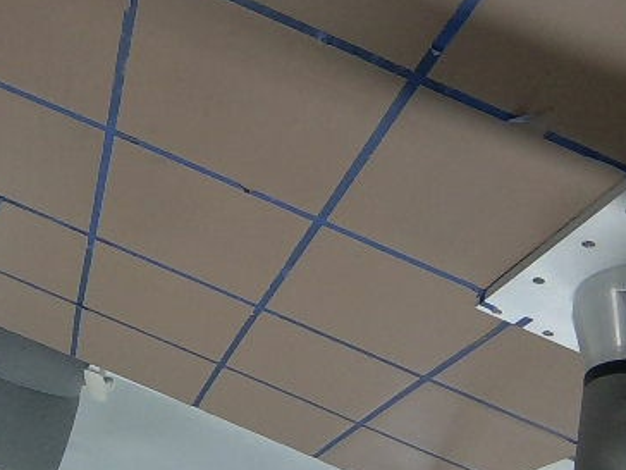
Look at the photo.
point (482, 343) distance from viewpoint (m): 0.972
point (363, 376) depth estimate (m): 1.144
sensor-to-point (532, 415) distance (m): 1.096
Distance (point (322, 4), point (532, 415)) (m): 0.703
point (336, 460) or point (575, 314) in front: point (575, 314)
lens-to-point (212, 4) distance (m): 0.634
